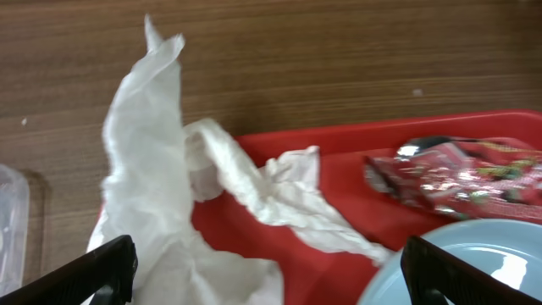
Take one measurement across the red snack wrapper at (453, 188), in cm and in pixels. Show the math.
True size ≈ 5.0 cm
Edge pixels: (452, 216), (457, 137)
Apparent size = sqrt((457 - 452)^2 + (216 - 137)^2) = 79 px
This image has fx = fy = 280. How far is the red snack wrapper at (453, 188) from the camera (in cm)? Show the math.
Distance from the camera = focal length * true size / apparent size = 280 * 5.0 / 79 = 17.7 cm
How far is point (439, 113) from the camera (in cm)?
19.0
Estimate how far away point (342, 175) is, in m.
0.173
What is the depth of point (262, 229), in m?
0.165
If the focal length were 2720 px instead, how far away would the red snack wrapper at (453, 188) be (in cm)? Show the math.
Distance from the camera = focal length * true size / apparent size = 2720 * 5.0 / 79 = 172.2 cm
